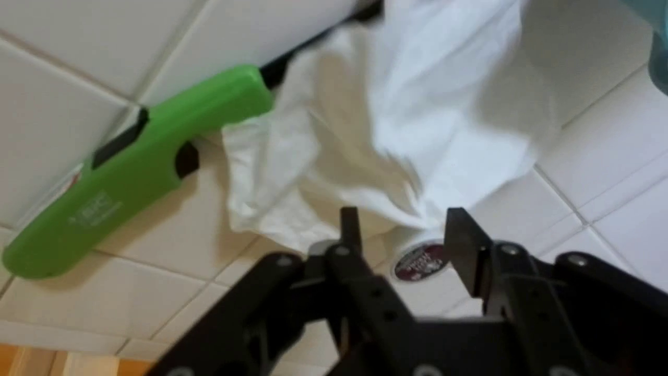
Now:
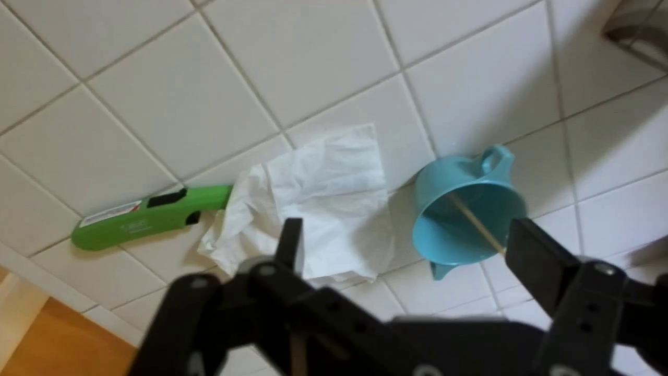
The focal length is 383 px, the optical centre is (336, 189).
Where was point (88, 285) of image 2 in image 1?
[99, 320]
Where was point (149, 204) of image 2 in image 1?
[95, 163]
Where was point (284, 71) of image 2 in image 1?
out of view
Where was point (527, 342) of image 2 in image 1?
on the gripper
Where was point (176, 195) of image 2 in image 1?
[134, 127]
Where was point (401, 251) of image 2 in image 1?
[560, 101]
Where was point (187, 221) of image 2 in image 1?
[179, 170]
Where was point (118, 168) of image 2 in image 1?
[5, 114]
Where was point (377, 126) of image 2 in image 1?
out of view
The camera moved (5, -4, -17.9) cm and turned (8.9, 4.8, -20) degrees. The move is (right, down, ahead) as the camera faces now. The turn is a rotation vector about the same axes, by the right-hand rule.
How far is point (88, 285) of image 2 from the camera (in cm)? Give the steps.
Same point in image 1: (99, 320)
Lens distortion: small
Without the rotation = (99, 320) rotated by (-8.9, -4.8, 20) degrees = (-8, 292)
Shift in x = -8 - 88 = -96 px
Pixels from centre = -8 - 336 = -344 px
Depth = (focal length × move right - pixels from centre × move ahead) / shift = (383 × 5 - (-344) × (-17.9)) / (-96) = (1915 - 6157.6) / (-96) = -4242.6 / (-96) = 44.2 cm
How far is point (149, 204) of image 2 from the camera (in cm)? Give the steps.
Same point in image 1: (95, 163)
Lens distortion: small
Without the rotation = (95, 163) rotated by (-8.9, -4.8, 20) degrees = (67, 132)
Shift in x = 67 - 149 = -82 px
Pixels from centre = 67 - 336 = -269 px
Depth = (focal length × move right - pixels from centre × move ahead) / shift = (383 × 5 - (-269) × (-17.9)) / (-82) = (1915 - 4815.1) / (-82) = -2900.1 / (-82) = 35.4 cm
